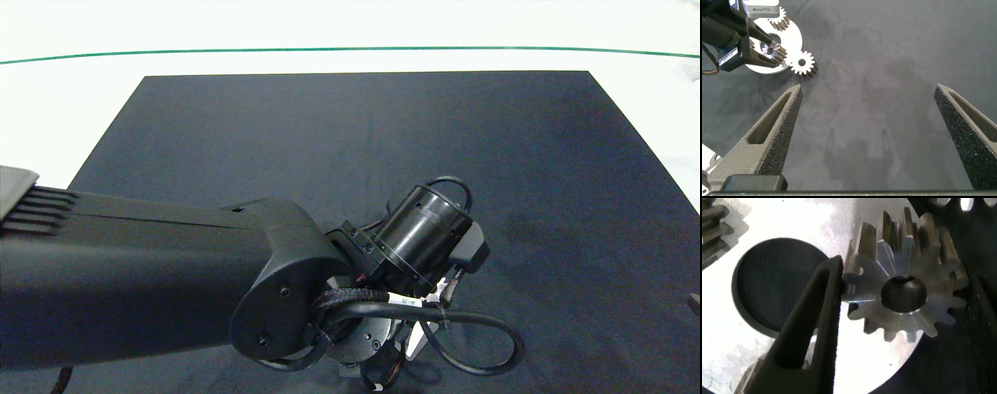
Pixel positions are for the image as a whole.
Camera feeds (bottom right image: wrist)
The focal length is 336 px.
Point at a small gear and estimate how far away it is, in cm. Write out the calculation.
Position in the image: (902, 289)
Endpoints: (843, 275), (966, 275)
Apparent span = 966 - 843 = 123 px
Actual span ≈ 4.0 cm
Depth = focal length × actual span / apparent span = 336 × 4.0 / 123 = 10.9 cm
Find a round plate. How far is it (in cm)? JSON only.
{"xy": [706, 353], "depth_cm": 16.6}
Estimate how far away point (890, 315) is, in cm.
11.4
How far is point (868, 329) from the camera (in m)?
0.12
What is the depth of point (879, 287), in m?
0.11
